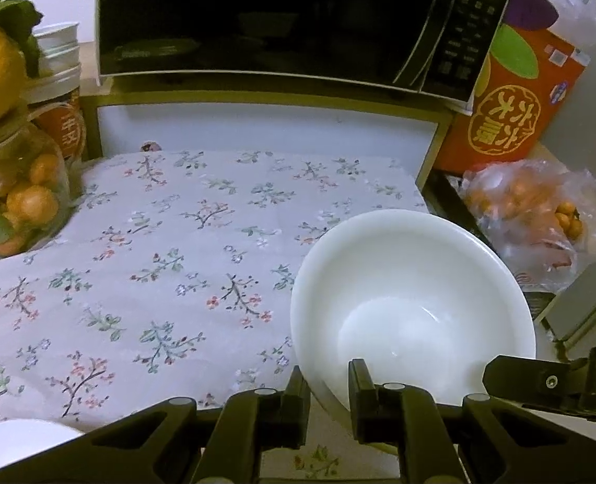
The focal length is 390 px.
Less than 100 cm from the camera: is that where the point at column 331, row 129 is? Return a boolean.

true

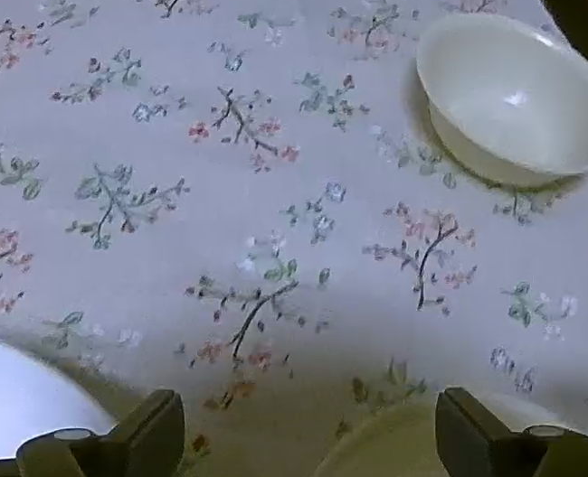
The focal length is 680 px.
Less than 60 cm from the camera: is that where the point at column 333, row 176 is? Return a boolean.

true

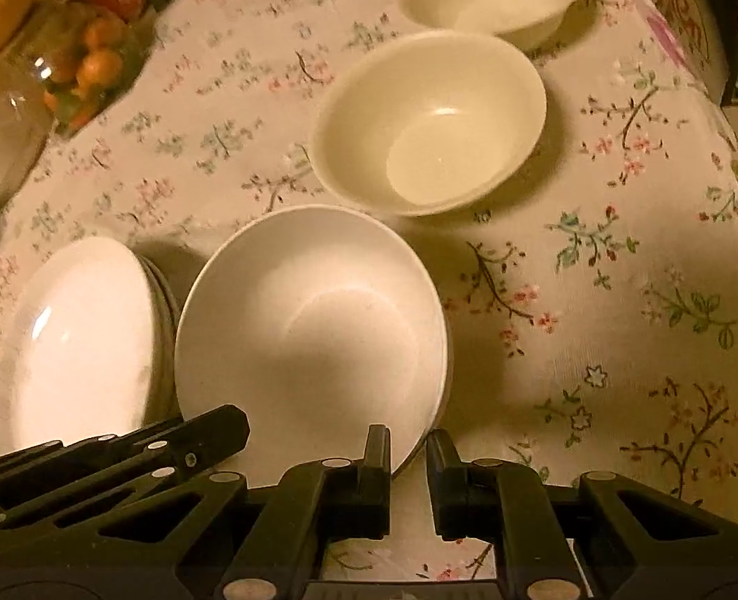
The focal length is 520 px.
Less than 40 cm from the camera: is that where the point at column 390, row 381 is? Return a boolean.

true

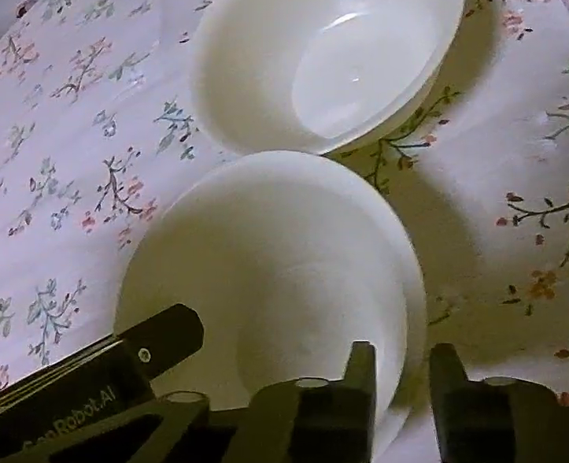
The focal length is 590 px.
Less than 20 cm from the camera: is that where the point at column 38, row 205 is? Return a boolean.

false

